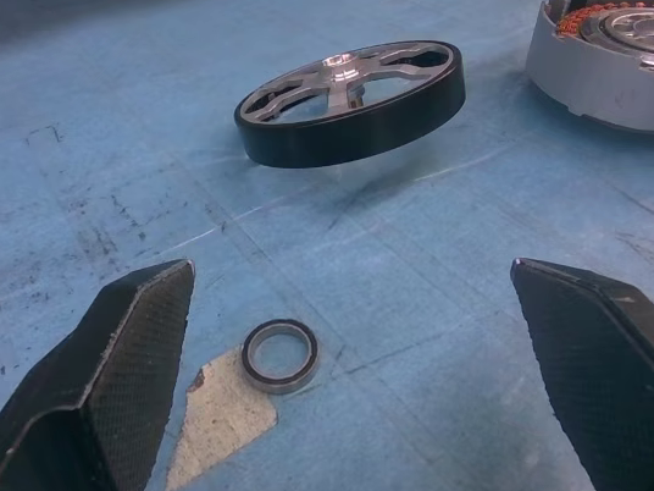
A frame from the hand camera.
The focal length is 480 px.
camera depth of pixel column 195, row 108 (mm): 223
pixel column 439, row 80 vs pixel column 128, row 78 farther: pixel column 128, row 78
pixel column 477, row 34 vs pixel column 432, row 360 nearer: pixel column 432, row 360
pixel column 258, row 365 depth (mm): 124
